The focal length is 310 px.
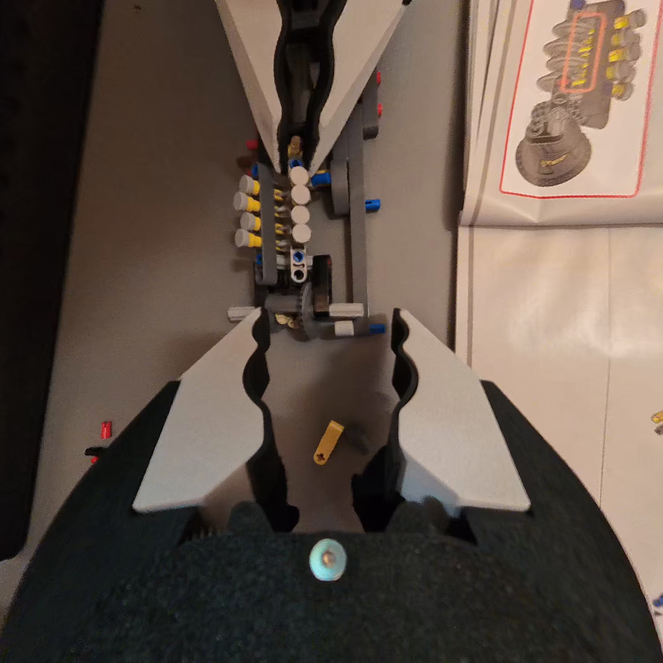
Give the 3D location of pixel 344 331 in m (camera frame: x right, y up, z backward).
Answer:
(0.006, -0.001, -0.150)

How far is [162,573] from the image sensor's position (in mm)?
47

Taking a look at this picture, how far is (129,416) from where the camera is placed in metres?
0.197

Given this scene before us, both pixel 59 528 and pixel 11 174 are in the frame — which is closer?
pixel 59 528

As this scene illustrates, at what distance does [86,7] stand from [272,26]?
0.181m

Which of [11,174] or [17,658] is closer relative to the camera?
[17,658]

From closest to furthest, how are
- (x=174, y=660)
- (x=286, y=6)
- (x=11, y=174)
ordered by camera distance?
(x=174, y=660) < (x=286, y=6) < (x=11, y=174)

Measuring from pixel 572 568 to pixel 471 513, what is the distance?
16 mm

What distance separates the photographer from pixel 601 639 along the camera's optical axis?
1.67 inches

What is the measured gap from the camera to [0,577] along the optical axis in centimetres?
21.6

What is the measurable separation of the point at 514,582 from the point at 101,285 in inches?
9.60

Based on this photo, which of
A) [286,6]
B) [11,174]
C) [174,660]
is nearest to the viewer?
[174,660]

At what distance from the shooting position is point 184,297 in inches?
7.51

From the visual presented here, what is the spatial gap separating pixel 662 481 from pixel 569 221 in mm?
123

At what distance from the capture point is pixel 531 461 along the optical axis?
0.067m

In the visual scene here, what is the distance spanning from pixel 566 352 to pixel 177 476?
164 millimetres

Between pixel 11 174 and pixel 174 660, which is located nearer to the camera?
pixel 174 660

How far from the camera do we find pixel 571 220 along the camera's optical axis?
14.0cm

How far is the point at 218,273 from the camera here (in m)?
0.187

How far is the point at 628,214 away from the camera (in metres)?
0.134

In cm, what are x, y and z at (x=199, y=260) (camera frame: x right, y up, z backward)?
(-7.8, 4.2, -18.9)

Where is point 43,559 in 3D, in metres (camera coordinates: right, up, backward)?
(-0.049, -0.039, -0.052)

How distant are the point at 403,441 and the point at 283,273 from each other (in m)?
0.108
